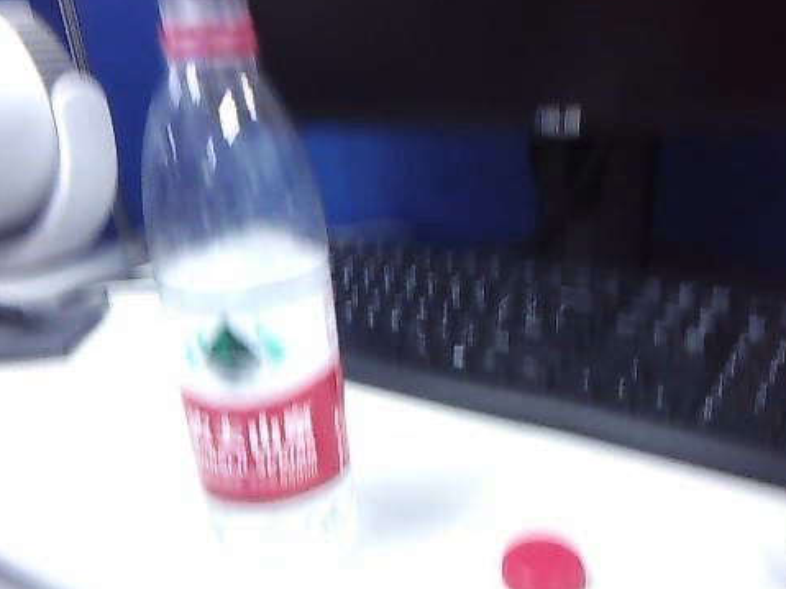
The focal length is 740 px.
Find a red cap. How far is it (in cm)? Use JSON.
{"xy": [542, 563], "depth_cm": 28.2}
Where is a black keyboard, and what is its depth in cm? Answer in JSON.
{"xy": [775, 383], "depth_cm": 35.9}
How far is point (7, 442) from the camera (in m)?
0.423
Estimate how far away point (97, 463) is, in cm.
39.5
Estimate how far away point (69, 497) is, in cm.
36.8
